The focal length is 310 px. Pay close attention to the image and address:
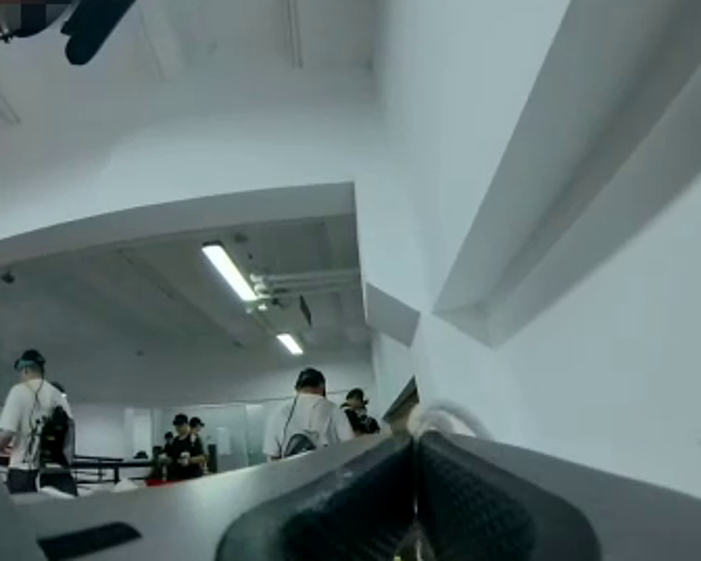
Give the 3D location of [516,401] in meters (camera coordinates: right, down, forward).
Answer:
(0.440, 0.337, 0.747)

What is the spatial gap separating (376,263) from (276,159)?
0.80 meters

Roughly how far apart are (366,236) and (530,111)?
2.565 feet

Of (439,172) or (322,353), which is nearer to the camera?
(439,172)

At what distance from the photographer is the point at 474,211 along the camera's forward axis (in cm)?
53.0

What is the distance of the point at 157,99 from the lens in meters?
1.75

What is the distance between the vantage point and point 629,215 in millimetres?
340

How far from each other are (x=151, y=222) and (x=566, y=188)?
1.72m

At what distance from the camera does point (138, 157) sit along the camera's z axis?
1.53 m

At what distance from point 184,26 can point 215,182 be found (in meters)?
1.29

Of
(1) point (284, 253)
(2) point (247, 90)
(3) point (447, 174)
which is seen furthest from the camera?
(1) point (284, 253)

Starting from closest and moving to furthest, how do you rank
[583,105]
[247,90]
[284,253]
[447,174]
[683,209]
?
1. [683,209]
2. [583,105]
3. [447,174]
4. [247,90]
5. [284,253]

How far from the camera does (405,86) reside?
3.231ft

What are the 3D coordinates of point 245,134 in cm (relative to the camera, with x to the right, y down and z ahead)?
(-56.4, -74.6, 154.8)

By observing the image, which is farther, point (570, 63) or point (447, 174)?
point (447, 174)

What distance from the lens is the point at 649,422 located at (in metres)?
0.31

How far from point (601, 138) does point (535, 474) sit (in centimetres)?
52.8

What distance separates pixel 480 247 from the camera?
0.63 metres

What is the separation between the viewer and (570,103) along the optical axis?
0.31m

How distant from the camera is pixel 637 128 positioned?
0.29 metres

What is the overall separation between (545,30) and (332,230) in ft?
10.33

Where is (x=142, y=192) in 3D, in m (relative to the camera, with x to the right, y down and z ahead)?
(-1.021, -0.412, 1.416)

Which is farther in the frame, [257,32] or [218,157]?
[257,32]
